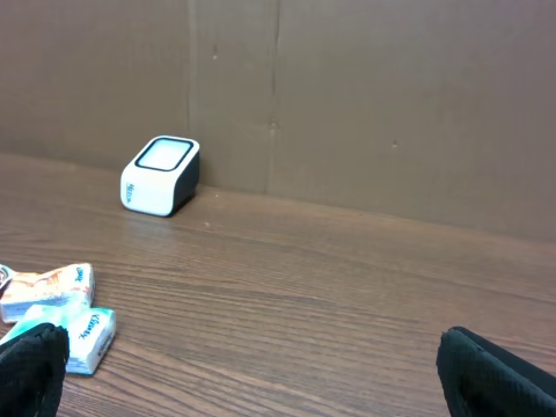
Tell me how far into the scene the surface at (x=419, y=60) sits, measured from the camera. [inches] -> 20.4 inches
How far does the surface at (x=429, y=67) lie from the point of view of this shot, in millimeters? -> 519 millimeters
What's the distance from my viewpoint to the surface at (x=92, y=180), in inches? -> 25.8 inches
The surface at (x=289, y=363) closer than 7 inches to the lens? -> Nope
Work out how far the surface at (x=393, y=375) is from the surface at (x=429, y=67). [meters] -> 0.403 meters
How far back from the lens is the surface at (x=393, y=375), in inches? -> 12.7 inches
